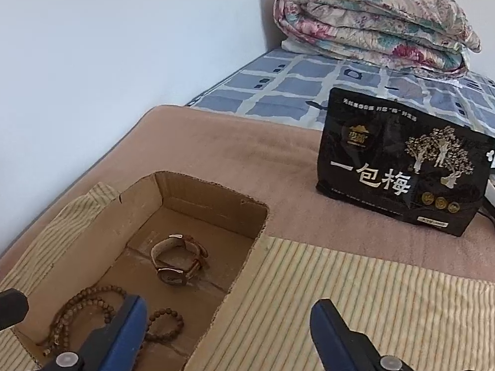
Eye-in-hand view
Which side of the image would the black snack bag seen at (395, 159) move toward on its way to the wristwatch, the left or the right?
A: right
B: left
B: left
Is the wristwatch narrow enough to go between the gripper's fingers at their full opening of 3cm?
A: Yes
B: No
B: No
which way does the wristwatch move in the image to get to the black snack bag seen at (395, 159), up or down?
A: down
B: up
B: up
